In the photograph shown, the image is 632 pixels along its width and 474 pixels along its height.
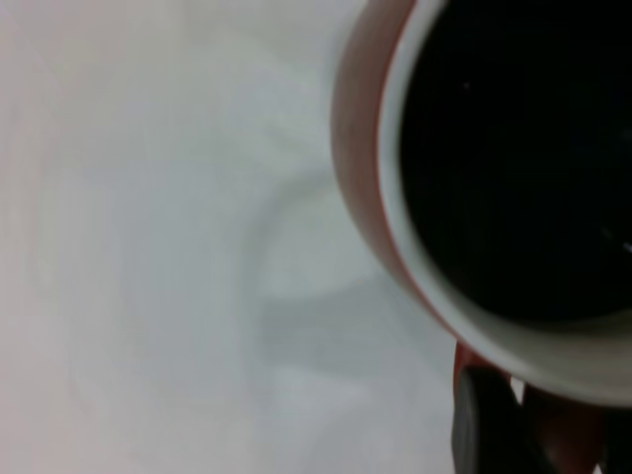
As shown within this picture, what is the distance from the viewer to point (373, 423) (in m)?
0.208

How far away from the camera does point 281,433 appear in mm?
210

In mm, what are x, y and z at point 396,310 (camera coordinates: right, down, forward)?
(28, 23, 199)

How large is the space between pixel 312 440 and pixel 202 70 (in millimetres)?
129

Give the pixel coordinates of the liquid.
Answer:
(513, 158)

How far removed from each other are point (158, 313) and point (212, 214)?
1.53 inches

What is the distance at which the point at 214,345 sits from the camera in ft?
0.668

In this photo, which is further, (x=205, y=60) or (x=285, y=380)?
(x=285, y=380)

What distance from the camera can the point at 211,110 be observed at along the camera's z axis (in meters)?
0.187

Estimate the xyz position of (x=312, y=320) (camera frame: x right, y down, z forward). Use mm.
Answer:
(1, 26, 201)

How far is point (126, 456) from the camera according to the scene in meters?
0.213

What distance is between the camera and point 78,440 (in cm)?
21.2

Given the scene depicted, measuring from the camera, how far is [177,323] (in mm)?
202

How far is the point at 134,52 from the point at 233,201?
0.054m

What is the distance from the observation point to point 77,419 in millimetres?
211

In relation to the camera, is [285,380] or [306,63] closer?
[306,63]

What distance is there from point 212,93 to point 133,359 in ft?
0.306
